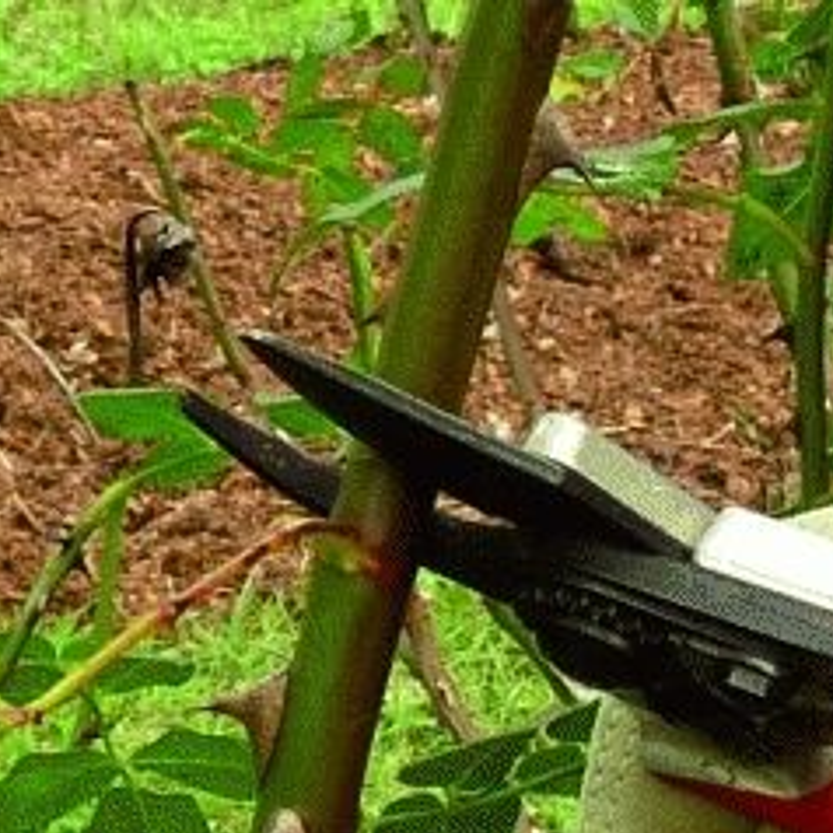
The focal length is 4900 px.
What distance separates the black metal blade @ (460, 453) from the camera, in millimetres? 580 mm.
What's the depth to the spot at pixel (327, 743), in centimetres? 61.4 cm.
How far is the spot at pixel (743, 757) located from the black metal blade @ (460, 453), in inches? 2.4 in.
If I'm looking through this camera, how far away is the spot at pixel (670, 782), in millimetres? 628 mm.
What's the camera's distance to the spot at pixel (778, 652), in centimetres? 59.2 cm.
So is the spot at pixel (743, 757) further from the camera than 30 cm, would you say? Yes.
